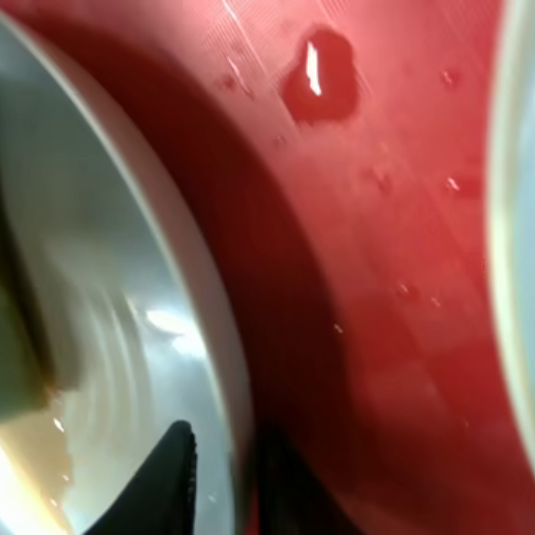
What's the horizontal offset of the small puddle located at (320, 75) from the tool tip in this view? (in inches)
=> 0.6 inches to the right.
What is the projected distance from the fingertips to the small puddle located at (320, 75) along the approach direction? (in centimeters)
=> 0.5 centimeters.
